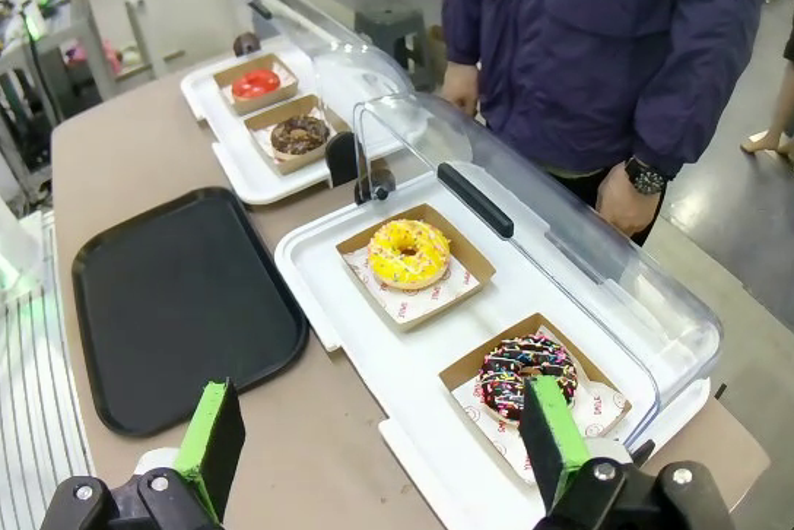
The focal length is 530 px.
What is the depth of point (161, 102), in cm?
94.9
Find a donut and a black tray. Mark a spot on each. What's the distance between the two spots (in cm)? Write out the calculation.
Donut: pixel (409, 253), depth ≈ 60.5 cm
Black tray: pixel (186, 301), depth ≈ 60.2 cm
Offset in the image plane ≈ 28.0 cm
Depth offset = 60.5 − 60.2 = 0.3 cm
Distance = √(offset in the image plane² + depth offset²) = √(28.0² + 0.3²) = 28.0 cm
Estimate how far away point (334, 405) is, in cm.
50.1
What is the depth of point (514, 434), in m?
0.449
